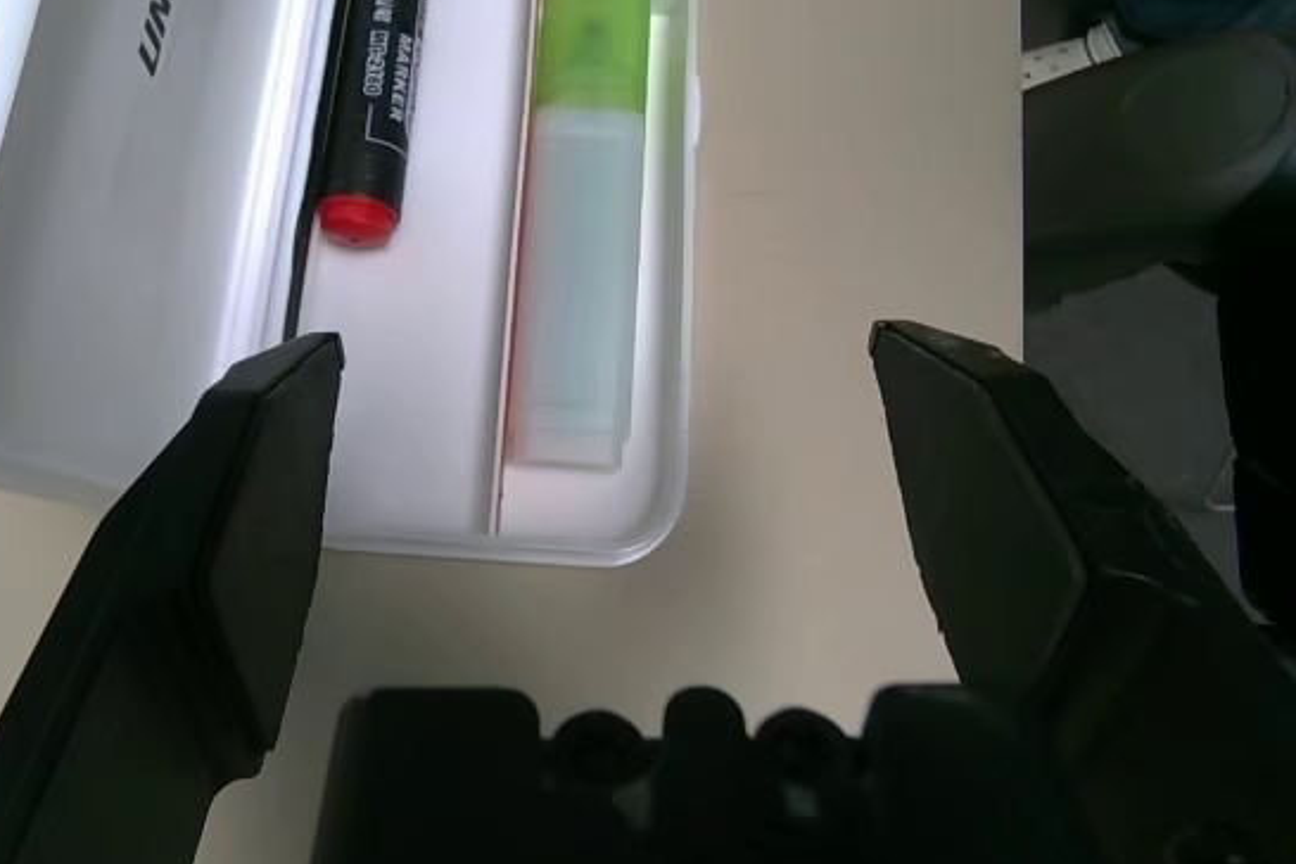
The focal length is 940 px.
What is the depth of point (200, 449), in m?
0.091
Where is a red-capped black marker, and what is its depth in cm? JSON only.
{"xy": [390, 24], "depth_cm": 21.0}
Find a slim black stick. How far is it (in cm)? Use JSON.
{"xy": [331, 112], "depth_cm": 20.6}
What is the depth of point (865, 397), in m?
0.199
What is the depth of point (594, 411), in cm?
19.2
